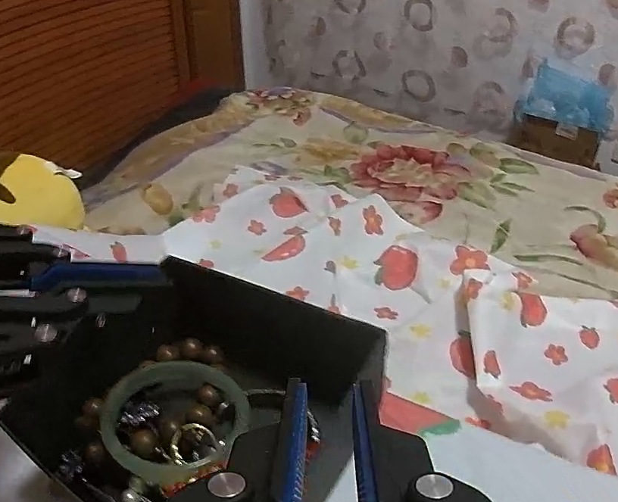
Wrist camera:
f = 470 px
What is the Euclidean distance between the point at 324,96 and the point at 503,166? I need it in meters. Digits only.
0.57
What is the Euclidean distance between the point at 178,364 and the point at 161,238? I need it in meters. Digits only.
0.55
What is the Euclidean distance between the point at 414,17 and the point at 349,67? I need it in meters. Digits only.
0.39
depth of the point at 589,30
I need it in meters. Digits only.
1.41
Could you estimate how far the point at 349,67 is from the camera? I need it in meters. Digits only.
2.01
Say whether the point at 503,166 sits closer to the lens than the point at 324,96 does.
yes
